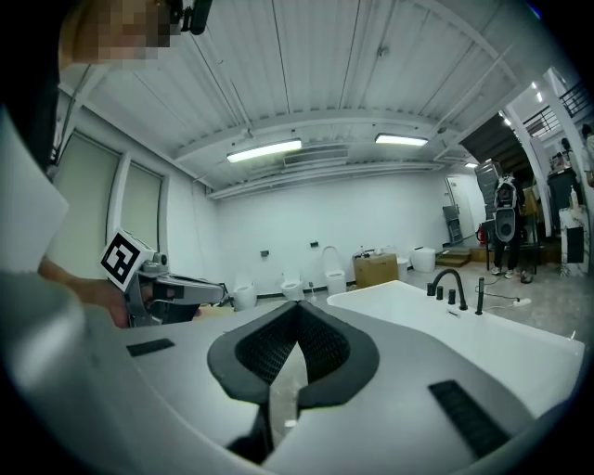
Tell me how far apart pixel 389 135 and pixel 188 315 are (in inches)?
112.27

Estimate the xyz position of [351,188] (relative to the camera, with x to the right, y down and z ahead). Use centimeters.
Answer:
(129.9, -107.6, 318.3)

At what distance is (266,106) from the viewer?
1455 mm

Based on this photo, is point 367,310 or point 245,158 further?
point 245,158

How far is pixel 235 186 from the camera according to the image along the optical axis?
282.6cm

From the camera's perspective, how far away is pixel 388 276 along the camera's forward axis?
217.2 cm

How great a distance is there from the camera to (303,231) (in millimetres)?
3161

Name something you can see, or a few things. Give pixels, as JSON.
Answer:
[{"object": "tub", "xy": [482, 339]}]

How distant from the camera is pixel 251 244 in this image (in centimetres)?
320.6

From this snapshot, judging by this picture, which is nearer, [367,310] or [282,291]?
[367,310]

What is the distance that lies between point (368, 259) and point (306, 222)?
5.045 feet

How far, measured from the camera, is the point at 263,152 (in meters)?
1.972

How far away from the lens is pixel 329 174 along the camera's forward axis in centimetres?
292.5

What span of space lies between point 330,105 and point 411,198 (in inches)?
120.19

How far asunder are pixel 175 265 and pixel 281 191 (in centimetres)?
264.4

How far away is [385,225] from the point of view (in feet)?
9.926

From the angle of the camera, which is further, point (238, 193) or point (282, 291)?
point (238, 193)

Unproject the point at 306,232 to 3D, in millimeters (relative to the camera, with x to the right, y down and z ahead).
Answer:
(211, -22, 3154)
